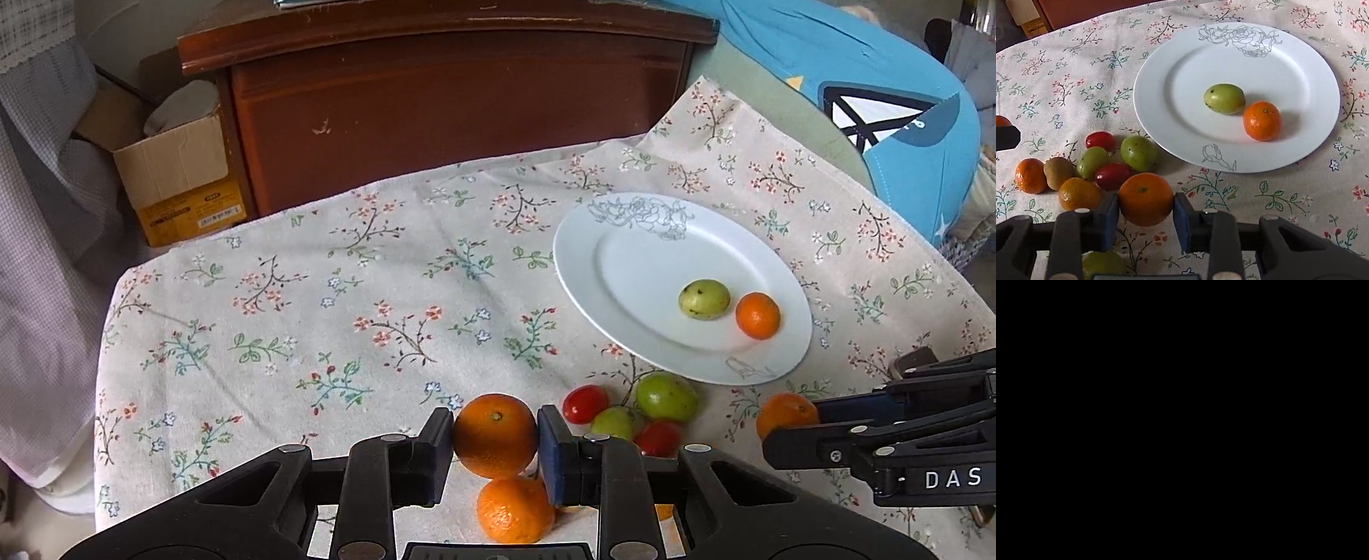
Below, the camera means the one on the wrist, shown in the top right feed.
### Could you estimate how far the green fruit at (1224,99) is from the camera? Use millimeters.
It's roughly 229mm from the lens.

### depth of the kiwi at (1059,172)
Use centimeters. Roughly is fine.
It's about 23cm away.

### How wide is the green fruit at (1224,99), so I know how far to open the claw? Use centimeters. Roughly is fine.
The green fruit at (1224,99): about 4cm.

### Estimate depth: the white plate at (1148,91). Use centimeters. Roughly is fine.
27cm or so.

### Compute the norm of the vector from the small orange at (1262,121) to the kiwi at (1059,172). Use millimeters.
Around 172mm, point to point.

